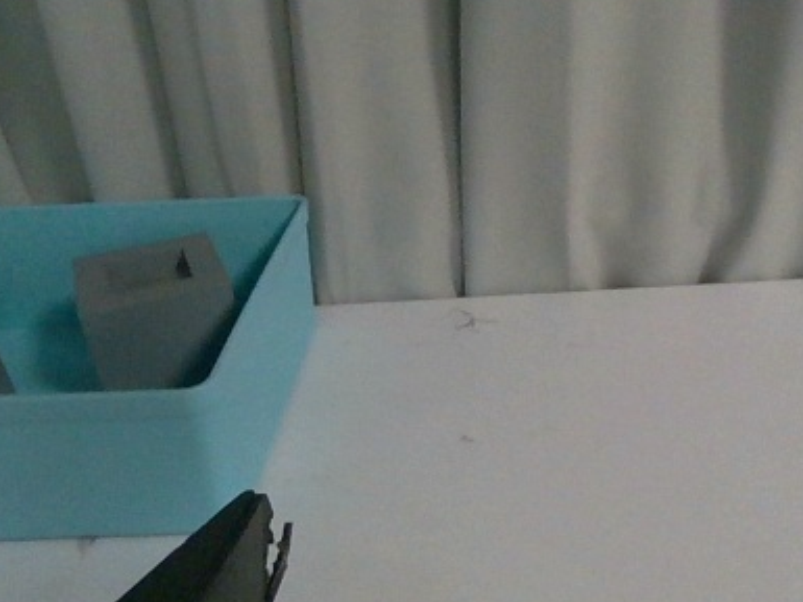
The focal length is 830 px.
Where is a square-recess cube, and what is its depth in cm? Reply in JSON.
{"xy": [153, 303], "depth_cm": 50.4}
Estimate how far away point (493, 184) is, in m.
0.608
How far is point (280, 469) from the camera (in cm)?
50.1
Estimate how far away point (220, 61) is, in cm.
54.1
